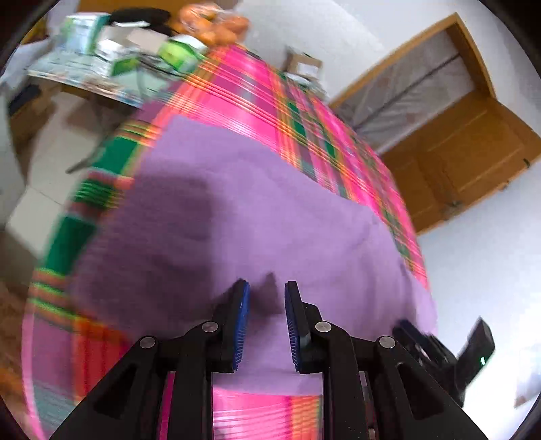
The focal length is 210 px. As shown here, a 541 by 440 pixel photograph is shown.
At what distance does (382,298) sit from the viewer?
0.230m

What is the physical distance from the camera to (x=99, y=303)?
7.8 centimetres

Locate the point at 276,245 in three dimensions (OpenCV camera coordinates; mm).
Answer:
(5, 10, 158)

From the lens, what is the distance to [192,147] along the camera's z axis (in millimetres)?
138

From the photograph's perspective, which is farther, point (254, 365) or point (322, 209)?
point (322, 209)

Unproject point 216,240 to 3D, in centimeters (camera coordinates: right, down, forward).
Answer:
(-3.3, 0.5, 12.9)

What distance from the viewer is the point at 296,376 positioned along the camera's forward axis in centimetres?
11.9

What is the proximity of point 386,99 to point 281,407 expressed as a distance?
2.040m

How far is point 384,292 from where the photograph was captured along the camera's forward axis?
0.238m

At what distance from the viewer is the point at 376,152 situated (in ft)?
5.966

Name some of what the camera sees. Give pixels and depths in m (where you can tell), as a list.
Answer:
- purple garment (256, 216): 0.154 m
- cluttered side table (83, 70)

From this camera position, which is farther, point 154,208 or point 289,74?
point 289,74

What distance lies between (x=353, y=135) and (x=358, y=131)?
1386 mm

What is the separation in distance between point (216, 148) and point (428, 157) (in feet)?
5.924

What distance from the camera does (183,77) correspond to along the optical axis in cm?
19.8

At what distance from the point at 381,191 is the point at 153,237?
21.25 inches

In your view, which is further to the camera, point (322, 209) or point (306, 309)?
point (322, 209)

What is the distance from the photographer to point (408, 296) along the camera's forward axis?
0.946 ft
